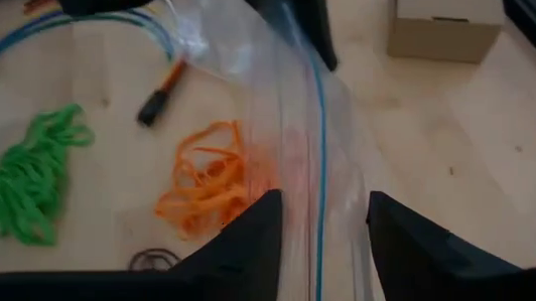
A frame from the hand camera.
How far must I translate sideways so my jaws align with the cardboard box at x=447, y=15? A rough figure will do. Write numbers in words.
one hundred forty-four millimetres to the right
If the gripper moves 400 millimetres in the direction it points, is it still short of the cardboard box, or not?
nope
How should the TCP move vertically in its camera image, up or down, to point straight at the cardboard box?
up
